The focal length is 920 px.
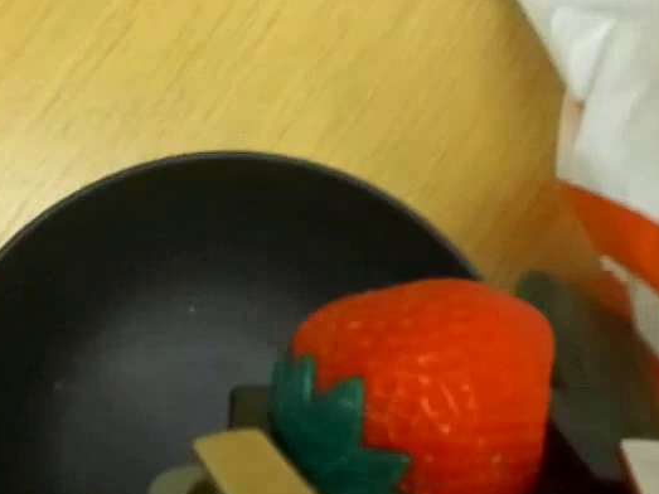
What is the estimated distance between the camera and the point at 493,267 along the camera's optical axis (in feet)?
1.090

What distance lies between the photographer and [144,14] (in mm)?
312

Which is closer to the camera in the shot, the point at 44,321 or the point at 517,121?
the point at 44,321

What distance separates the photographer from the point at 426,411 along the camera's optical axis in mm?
139

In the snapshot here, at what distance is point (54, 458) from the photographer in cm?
27.8

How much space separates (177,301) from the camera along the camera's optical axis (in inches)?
11.47

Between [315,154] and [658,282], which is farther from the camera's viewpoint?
[315,154]

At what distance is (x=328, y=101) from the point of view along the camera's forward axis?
1.068 ft

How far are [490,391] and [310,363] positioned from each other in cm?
2.9

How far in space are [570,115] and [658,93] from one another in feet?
0.120

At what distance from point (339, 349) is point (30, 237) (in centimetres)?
11.1

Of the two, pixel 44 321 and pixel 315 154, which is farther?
pixel 315 154

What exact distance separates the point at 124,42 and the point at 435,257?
13.3 centimetres

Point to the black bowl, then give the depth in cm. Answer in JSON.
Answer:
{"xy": [62, 324], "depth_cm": 27.3}

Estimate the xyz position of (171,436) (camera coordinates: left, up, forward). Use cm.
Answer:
(5.1, -6.1, 28.9)

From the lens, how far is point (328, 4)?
33.2 cm

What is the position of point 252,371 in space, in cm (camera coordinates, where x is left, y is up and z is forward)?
(2.5, -4.1, 30.0)

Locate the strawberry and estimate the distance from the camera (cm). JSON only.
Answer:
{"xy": [452, 400], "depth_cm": 14.0}

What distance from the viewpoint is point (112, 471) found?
0.927 ft
